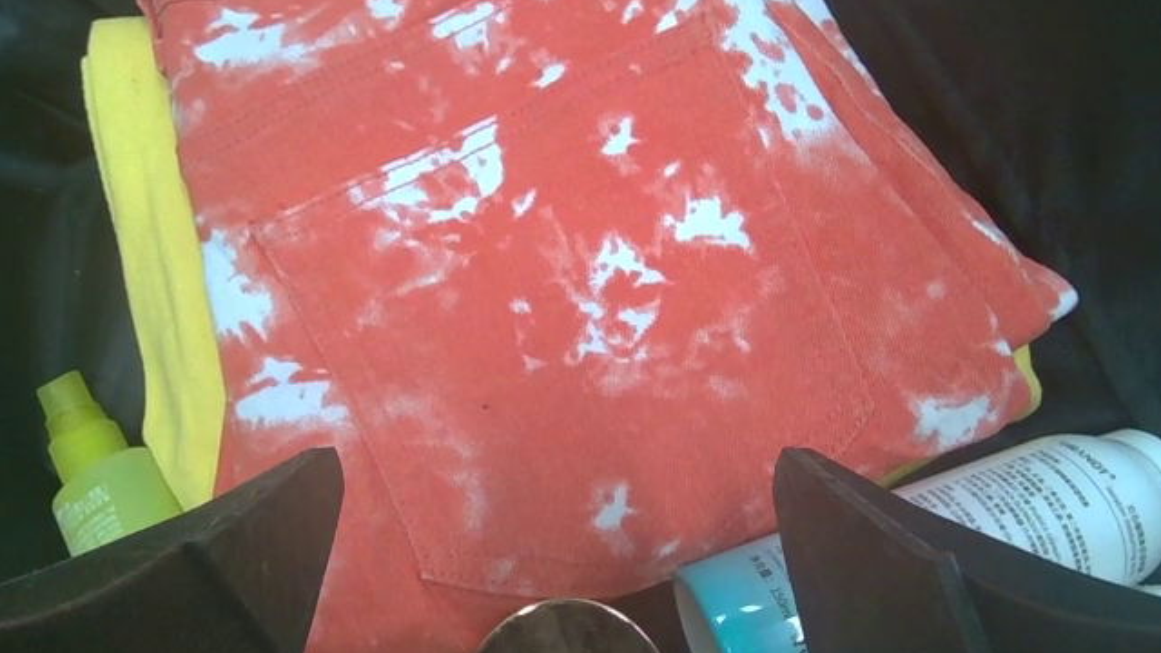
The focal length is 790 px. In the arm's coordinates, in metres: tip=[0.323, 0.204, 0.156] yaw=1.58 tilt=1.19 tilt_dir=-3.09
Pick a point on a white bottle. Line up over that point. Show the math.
White bottle: pixel (1091, 501)
Going straight down, the gripper lands at: (581, 511)
Gap right in the image ≈ 0.129 m
Gap up in the image ≈ -0.001 m
Image right, in the arm's axes = (cos(yaw), sin(yaw)) = (cos(1.58), sin(1.58)) = (-0.009, 1.000)
Image up, in the arm's axes = (-sin(yaw), cos(yaw)) = (-1.000, -0.009)
Move = gap right × image right + gap up × image up = 0.129 × (-0.009, 1.000) + (-0.001) × (-1.000, -0.009) = (0.000, 0.129) m
New position = tip + move = (0.323, 0.204) + (0.000, 0.129) = (0.323, 0.333) m
Distance to move = √(0.000² + 0.129²) = 0.129 m
Lined up already (within 0.02 m)? 0.129 ≥ 0.02, so no
